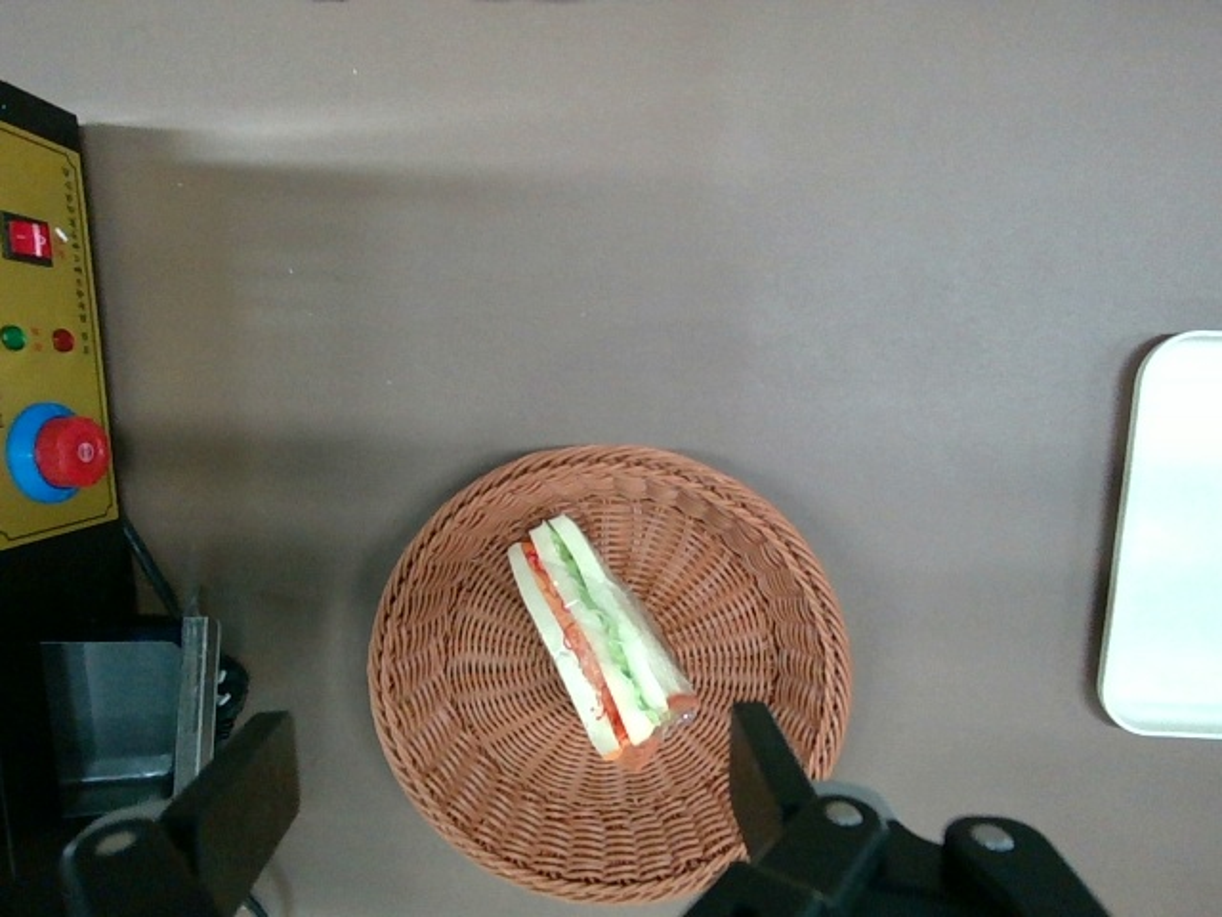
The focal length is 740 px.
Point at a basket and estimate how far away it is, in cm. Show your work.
Position in the image: (766, 574)
Endpoints: (438, 832), (771, 506)
Size in pixels = √((771 - 438)² + (832 - 506)²) = 466 px
Physical size ≈ 29.0 cm
Depth = focal length · physical size / size in pixels = 740 · 29.0 / 466 = 46.1 cm
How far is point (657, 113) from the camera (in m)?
0.46
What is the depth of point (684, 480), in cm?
42.6
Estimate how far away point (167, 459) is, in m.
0.49
